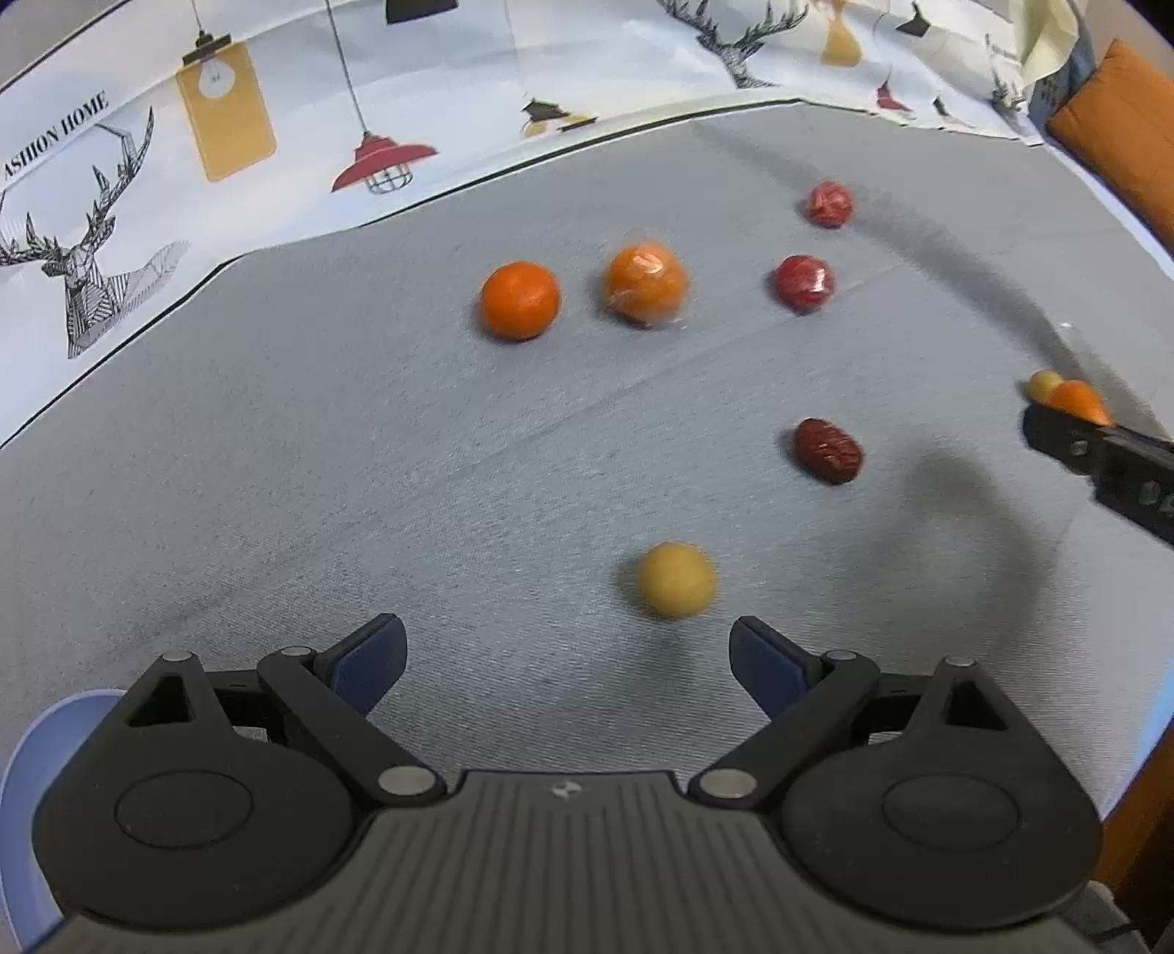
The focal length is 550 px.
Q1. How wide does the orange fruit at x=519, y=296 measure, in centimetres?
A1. That'd be about 3.7cm.

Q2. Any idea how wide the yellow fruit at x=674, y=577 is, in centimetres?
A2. Close to 2.8cm.

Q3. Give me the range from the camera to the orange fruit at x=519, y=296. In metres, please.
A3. About 0.235m from the camera.

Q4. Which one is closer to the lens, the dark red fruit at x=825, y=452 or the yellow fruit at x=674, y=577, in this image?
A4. The yellow fruit sits closer.

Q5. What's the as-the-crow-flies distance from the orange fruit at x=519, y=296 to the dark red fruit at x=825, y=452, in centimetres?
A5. Around 14.9cm, point to point.

